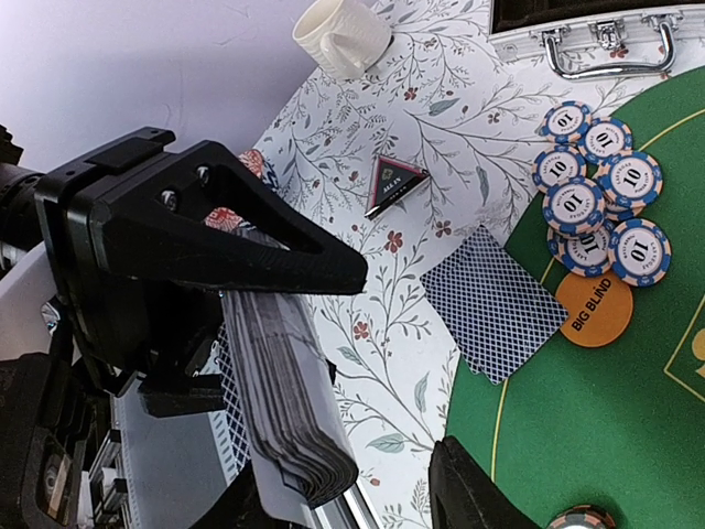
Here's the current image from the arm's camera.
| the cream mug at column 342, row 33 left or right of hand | left |
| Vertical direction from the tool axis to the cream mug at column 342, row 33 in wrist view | up |
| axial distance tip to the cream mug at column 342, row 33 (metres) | 0.38 |
